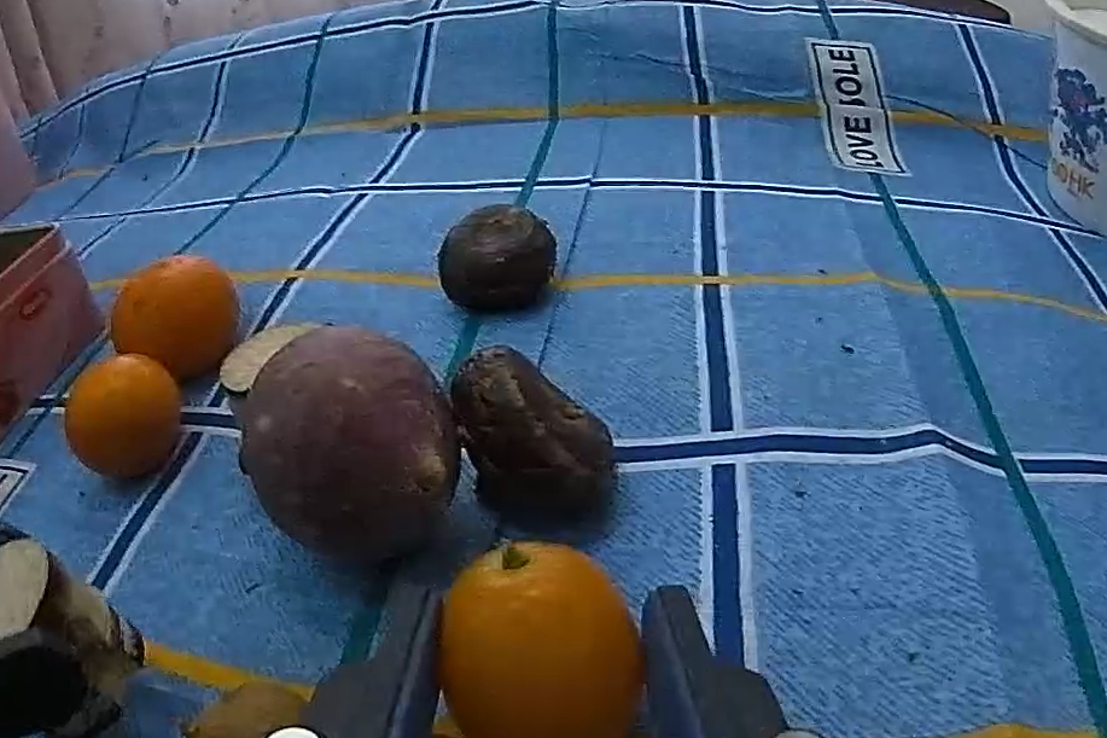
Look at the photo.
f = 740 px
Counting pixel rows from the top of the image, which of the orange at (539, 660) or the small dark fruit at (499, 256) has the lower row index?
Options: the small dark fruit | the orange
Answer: the small dark fruit
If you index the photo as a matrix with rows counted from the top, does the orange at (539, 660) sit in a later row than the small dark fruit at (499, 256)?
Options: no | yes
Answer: yes
